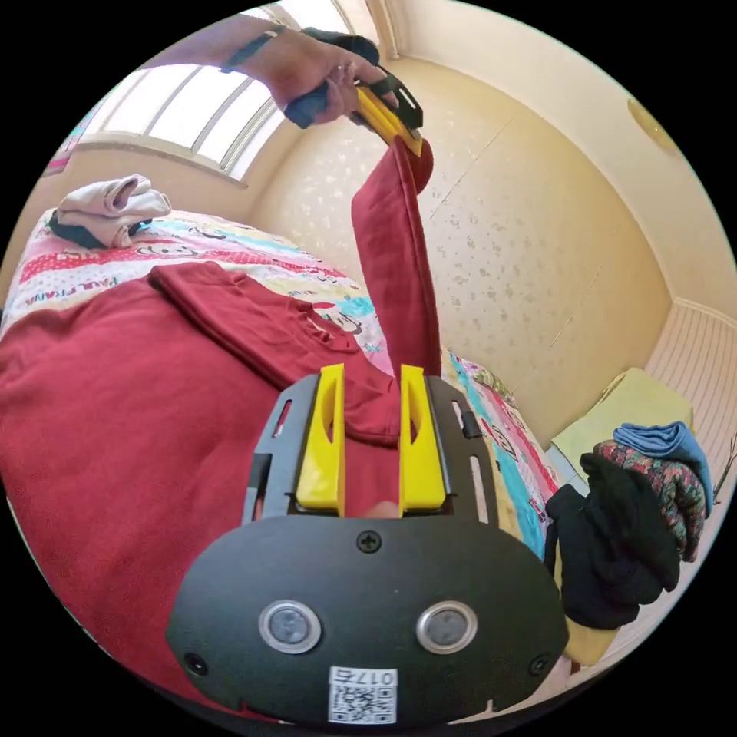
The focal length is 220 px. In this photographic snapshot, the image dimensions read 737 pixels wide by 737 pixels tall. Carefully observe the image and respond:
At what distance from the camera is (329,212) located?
1.36 meters

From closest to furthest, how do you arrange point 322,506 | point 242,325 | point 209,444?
point 322,506
point 209,444
point 242,325

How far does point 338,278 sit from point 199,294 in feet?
3.69

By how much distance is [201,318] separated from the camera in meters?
0.23

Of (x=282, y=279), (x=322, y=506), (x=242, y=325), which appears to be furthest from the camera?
(x=282, y=279)

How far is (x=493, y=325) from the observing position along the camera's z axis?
145.4 centimetres

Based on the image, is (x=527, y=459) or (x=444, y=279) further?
(x=444, y=279)

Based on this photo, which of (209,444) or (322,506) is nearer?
(322,506)

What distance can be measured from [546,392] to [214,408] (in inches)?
86.61

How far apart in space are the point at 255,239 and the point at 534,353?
2.13 m

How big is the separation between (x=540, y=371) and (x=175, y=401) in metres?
2.12

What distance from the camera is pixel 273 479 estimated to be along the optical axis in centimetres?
6.3

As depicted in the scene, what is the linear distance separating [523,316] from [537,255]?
0.51 m

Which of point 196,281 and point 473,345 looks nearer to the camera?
point 196,281

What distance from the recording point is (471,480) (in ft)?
0.21

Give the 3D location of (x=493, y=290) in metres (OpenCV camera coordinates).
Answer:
(0.936, -0.626, 1.370)

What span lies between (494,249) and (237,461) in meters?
1.82

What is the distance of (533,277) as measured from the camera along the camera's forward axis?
4.146ft

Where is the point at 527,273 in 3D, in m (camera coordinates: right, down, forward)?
(1.227, -0.773, 1.266)

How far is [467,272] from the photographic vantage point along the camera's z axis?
4.470 ft

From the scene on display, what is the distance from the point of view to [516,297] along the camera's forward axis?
1349mm

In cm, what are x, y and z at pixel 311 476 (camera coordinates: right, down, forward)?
(-1.9, 3.3, 6.5)

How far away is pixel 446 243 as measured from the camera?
131.6cm
